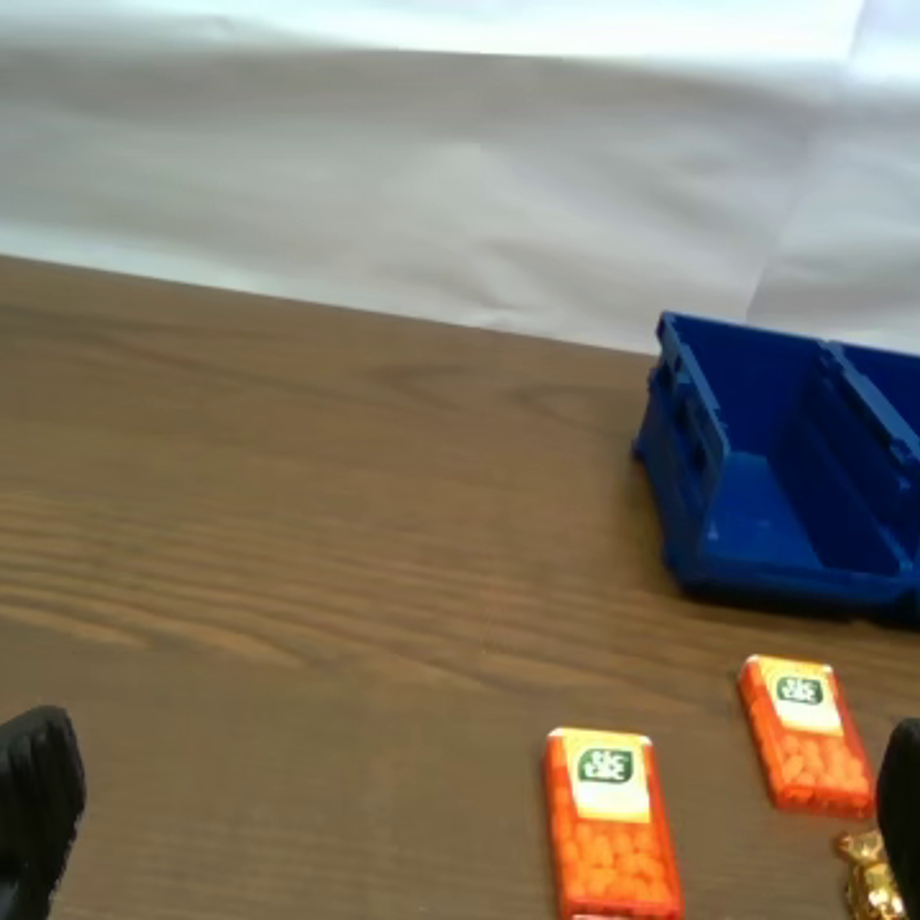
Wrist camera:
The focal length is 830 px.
After a top-bottom mirror of this image, would the blue three-bin tray seen at column 908, row 486 sit in the left or right half? Return JSON. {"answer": "right"}
Which side of the image centre is crowded by the orange box seen at column 609, row 819, right or left? Return JSON. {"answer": "right"}
The gold candy seen at column 857, row 844 lands on which side, right or left, if the image is flipped top-to-bottom? Return JSON. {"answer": "right"}
